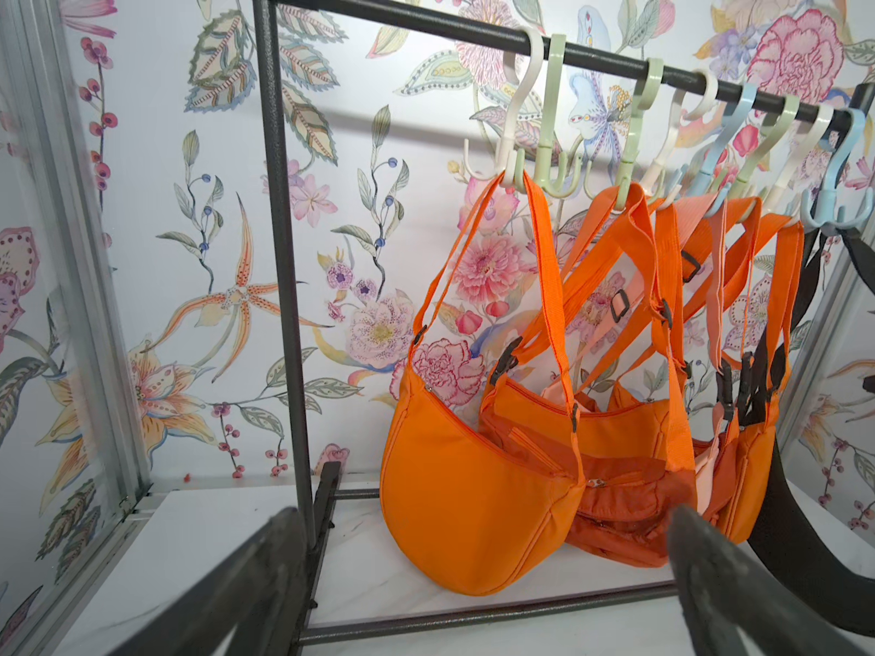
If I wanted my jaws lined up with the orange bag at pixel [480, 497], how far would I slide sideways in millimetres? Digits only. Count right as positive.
-9
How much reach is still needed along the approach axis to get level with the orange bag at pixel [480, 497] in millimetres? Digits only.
221
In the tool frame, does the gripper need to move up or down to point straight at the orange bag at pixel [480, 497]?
down
